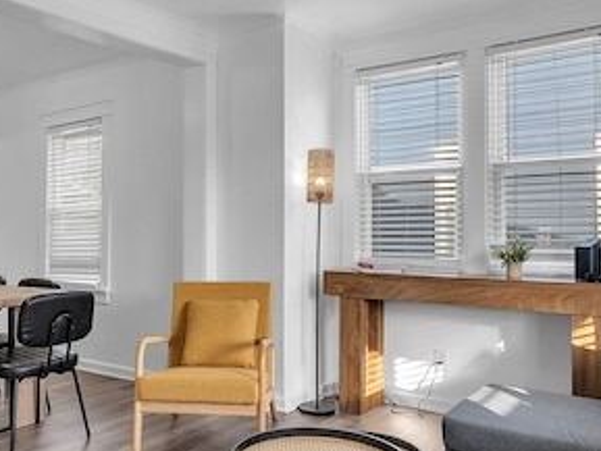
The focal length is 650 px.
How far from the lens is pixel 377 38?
472 cm

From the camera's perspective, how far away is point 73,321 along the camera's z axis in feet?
11.7

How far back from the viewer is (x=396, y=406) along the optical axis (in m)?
4.61

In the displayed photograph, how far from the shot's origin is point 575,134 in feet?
13.6

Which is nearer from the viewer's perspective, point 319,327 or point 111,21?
point 111,21

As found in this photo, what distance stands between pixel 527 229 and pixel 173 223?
253cm

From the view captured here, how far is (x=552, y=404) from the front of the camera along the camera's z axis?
298 cm

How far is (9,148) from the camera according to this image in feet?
20.3

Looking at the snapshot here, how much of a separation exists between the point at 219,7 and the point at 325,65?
3.25 feet

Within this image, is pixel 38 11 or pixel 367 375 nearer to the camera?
pixel 38 11

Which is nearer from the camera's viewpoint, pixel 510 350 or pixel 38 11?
pixel 38 11

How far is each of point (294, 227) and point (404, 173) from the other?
898mm

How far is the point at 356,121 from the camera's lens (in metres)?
4.82

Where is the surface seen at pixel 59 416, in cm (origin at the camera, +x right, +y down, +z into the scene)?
(-157, 124, 402)

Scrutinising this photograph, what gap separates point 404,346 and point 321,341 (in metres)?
0.58

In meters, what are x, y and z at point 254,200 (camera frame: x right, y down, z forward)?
(-0.32, -0.17, 4.42)

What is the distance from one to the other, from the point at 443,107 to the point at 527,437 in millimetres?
2541

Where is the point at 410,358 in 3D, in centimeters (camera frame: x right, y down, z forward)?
(75, 93, 462)

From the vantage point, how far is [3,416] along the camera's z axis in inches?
155

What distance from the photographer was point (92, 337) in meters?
5.45

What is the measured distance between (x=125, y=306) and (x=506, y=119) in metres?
3.22
